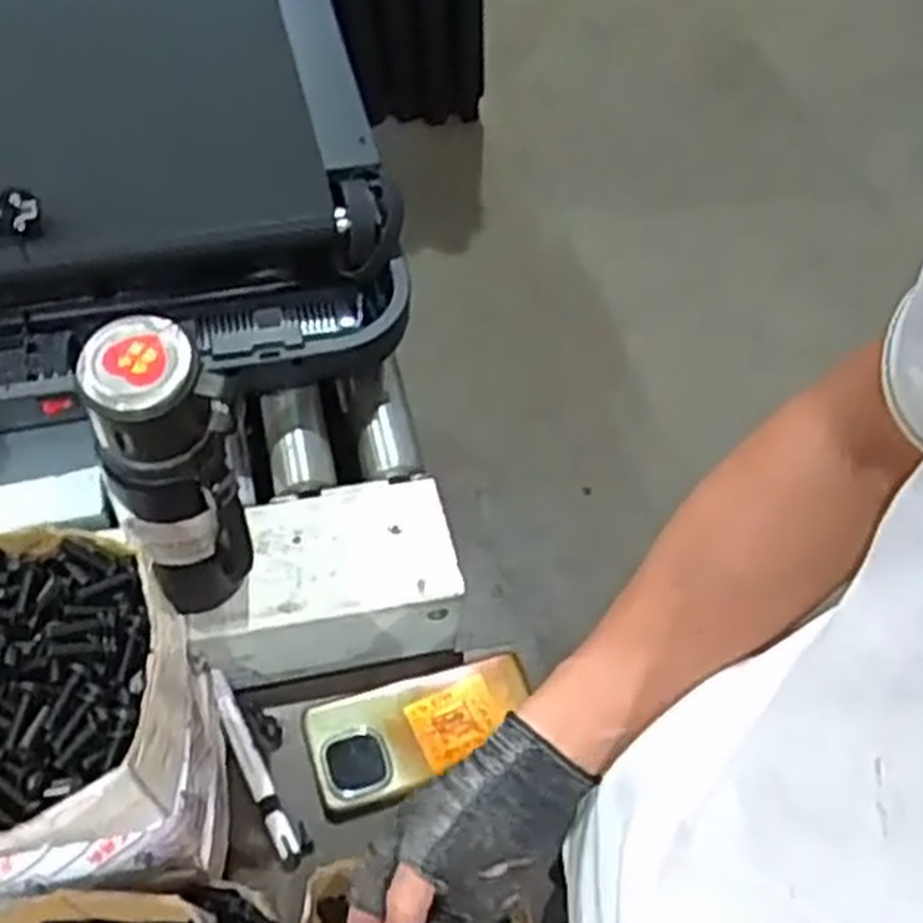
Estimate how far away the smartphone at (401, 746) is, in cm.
73.5
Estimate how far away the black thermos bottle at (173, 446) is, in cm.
63.2
